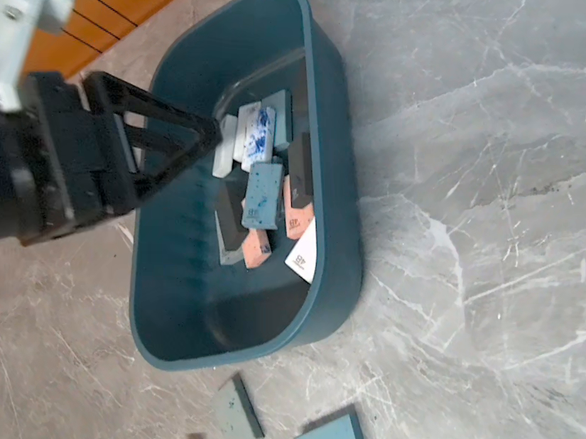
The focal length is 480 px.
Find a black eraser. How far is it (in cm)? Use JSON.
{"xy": [299, 155], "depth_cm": 33.2}
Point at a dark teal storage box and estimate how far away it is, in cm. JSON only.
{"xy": [214, 315], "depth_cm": 36.9}
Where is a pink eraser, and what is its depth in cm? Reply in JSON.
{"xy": [256, 241], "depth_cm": 34.6}
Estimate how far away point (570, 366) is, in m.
0.24
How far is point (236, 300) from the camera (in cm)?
36.4
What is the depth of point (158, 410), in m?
0.38
